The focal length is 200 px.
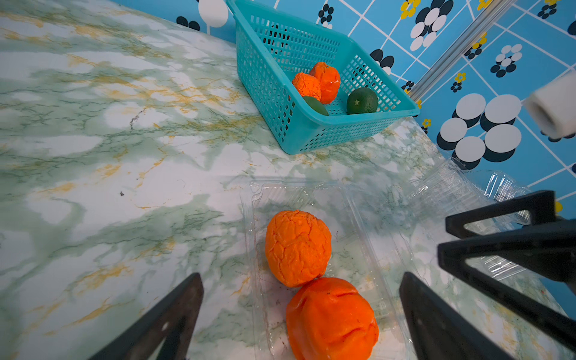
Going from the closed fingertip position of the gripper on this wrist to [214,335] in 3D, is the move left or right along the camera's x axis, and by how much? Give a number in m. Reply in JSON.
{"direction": "left", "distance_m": 0.070}

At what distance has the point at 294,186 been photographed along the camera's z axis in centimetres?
29.8

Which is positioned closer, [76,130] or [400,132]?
[76,130]

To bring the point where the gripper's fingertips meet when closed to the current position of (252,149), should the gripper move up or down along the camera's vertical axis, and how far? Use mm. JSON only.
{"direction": "up", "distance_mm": 78}

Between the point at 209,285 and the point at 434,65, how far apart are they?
0.930 meters

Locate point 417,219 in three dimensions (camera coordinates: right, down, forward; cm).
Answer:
(23.3, 9.2, 39.6)

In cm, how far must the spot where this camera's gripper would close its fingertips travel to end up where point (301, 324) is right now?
9.7

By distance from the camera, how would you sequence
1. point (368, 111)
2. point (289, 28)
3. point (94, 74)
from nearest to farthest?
point (94, 74)
point (289, 28)
point (368, 111)

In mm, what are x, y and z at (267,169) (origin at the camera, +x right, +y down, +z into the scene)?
(-43, 0, 293)

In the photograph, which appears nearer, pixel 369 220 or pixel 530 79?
pixel 369 220

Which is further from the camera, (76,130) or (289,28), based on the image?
(289,28)

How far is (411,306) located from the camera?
0.087 metres

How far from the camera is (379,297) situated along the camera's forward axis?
257 millimetres

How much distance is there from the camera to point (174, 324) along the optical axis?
0.078 m

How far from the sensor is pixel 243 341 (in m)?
0.173

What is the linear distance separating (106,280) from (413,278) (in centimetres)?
21.3

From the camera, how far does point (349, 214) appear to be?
0.319 m

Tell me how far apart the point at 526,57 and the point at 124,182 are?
0.940 m

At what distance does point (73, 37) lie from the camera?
0.264 m

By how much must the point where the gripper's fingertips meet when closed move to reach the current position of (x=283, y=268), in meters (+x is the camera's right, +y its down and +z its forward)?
(-0.013, 0.034, 0.086)

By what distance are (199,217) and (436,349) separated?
209 mm

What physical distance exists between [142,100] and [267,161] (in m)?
0.176

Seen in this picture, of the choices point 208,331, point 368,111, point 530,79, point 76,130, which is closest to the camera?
point 208,331

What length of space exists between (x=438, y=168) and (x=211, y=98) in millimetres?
621

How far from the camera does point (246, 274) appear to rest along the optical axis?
8.03 inches

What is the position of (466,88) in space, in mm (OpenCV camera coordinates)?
(566, -252, 678)

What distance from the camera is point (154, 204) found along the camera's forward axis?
20.1 centimetres
